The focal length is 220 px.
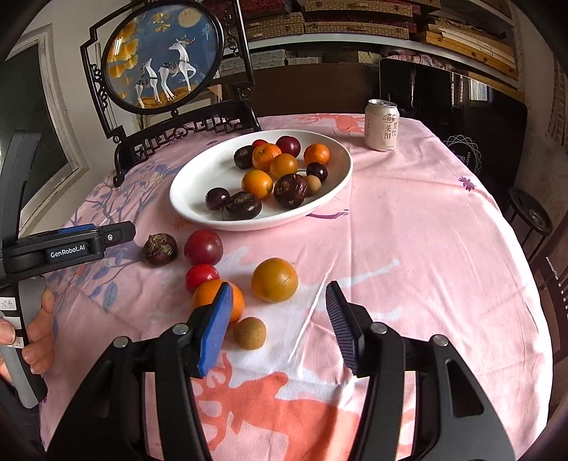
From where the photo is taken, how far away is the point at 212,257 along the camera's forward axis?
0.196 metres

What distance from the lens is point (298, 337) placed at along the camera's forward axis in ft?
0.500

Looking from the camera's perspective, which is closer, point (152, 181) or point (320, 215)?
point (320, 215)

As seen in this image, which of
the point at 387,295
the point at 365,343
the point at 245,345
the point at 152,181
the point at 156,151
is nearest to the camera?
the point at 365,343

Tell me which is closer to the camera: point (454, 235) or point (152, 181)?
point (454, 235)

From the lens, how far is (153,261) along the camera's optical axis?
0.681ft

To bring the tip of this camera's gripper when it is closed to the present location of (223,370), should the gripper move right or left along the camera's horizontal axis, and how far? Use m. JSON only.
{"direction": "left", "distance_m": 0.045}

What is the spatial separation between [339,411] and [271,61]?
1.321 m

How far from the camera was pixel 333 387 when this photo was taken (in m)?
0.120

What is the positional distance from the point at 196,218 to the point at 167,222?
0.294 feet

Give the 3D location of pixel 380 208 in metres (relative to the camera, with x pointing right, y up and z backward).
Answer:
(0.118, 0.027, -0.241)

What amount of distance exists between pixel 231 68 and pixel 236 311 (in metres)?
1.314

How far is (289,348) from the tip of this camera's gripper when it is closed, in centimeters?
5.4

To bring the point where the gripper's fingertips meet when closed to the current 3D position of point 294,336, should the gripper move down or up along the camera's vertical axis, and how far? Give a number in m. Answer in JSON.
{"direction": "down", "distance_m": 0.044}

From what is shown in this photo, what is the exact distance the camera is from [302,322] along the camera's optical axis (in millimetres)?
160

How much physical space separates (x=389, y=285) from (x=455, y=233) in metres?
0.118

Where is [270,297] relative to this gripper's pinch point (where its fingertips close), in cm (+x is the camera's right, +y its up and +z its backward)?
(-1.0, -1.4, -3.5)

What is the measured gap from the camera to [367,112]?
328 mm

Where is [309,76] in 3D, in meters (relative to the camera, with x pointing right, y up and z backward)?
(0.140, 0.776, -0.887)

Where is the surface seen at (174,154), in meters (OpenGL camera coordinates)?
(-0.262, 0.190, -0.466)

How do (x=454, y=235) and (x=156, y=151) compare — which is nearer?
(x=454, y=235)

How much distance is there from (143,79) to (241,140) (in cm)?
30.9

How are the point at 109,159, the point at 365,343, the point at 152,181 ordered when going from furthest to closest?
the point at 109,159 → the point at 152,181 → the point at 365,343

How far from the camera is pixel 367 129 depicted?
344 mm

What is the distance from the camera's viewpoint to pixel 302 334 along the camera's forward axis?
0.154 m

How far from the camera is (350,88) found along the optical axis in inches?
34.28

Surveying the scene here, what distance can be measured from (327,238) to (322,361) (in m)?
0.122
